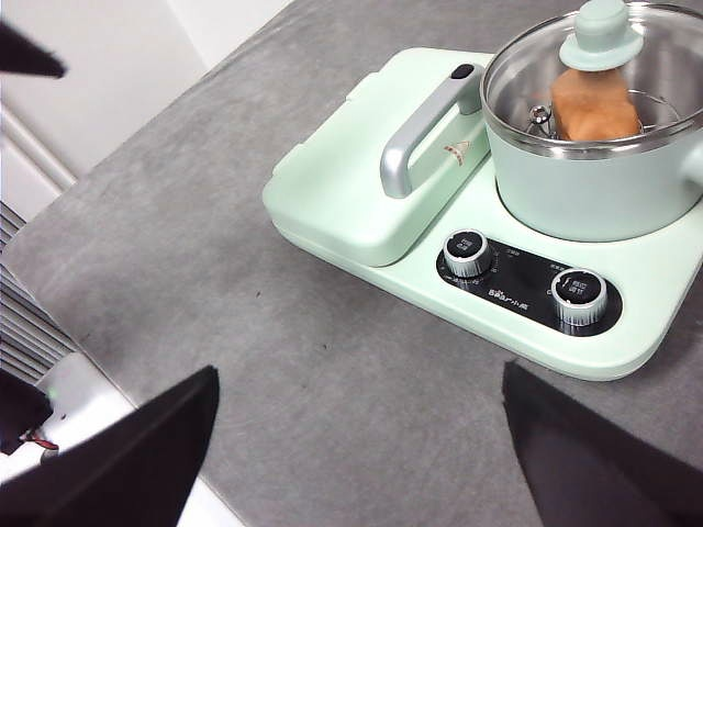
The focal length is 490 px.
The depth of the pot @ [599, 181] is 31cm.
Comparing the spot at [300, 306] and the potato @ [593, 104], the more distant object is the spot at [300, 306].
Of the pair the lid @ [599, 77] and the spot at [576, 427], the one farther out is the lid @ [599, 77].
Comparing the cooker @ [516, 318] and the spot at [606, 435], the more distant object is the cooker @ [516, 318].
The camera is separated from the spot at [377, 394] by 40cm.
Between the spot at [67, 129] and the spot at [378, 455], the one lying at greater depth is the spot at [67, 129].
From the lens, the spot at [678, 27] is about 34cm away.
